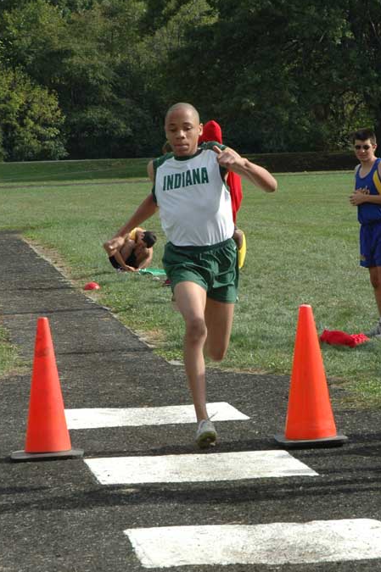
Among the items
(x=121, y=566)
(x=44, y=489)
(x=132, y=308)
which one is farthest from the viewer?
(x=132, y=308)

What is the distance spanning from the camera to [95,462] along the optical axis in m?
13.4

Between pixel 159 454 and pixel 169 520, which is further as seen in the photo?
pixel 159 454

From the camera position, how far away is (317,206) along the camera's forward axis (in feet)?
201

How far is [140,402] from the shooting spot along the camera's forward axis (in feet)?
55.3

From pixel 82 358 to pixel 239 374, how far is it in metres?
2.45

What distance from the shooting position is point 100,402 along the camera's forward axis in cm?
1701

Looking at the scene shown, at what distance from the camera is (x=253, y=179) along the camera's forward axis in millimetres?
13102

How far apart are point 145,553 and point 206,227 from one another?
14.0ft

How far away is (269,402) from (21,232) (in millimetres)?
32905

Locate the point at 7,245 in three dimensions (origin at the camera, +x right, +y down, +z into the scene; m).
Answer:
(-3.57, -0.79, 43.58)

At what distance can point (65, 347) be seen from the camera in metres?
22.1

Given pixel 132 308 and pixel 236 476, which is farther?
pixel 132 308

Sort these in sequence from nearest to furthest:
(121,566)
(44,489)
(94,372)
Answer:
(121,566)
(44,489)
(94,372)

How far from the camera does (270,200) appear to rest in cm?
6850

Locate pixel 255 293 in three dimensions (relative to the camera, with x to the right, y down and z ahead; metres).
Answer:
(0.84, 0.10, 28.65)

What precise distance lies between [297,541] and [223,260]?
161 inches

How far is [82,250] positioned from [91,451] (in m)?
25.9

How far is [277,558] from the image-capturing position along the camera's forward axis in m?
9.70

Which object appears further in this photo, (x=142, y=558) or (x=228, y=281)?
(x=228, y=281)

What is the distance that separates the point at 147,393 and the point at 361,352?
3227mm

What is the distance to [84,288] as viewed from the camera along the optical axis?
102ft

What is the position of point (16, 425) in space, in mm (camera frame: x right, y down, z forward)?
(-1216, 979, 15623)
